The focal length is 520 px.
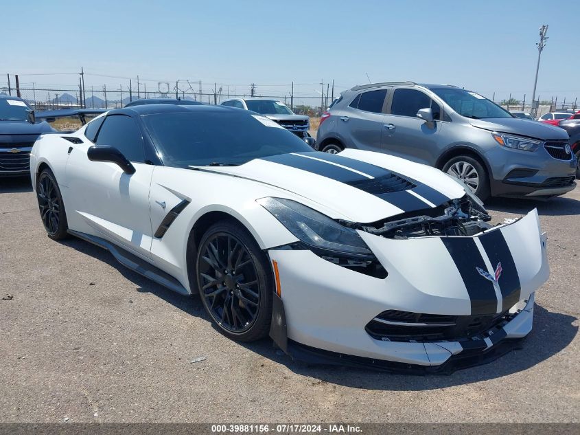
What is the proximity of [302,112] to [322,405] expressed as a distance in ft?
127

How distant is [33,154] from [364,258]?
4307 mm

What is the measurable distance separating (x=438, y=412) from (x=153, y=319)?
1929mm

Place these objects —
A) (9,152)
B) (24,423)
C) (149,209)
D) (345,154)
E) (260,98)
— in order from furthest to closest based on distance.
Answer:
1. (260,98)
2. (9,152)
3. (345,154)
4. (149,209)
5. (24,423)

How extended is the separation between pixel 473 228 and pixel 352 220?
908 mm

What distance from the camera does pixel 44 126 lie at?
30.5 ft

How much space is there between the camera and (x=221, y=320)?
318 cm

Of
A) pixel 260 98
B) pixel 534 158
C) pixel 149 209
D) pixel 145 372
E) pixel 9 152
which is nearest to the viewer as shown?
pixel 145 372

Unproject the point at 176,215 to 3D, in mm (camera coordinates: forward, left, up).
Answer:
(3391, 741, 13)

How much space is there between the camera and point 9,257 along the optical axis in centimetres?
480

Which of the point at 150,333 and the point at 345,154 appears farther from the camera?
the point at 345,154

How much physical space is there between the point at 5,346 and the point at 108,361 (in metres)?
0.70

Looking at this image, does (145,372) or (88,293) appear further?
(88,293)

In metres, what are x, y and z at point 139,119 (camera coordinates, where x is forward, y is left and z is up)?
(4.16, 1.21, 0.78)

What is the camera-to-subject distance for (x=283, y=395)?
8.41ft

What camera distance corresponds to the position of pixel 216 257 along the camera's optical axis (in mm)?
3129

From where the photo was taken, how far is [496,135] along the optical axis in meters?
6.90

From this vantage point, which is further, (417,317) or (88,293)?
(88,293)

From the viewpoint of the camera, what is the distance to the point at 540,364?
2.81 meters

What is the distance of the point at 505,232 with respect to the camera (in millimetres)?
2979

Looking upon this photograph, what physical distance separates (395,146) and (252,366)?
5.64m

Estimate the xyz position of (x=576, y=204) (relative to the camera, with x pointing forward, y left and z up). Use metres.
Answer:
(7.54, -4.16, 0.19)

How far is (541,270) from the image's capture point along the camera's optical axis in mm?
3033
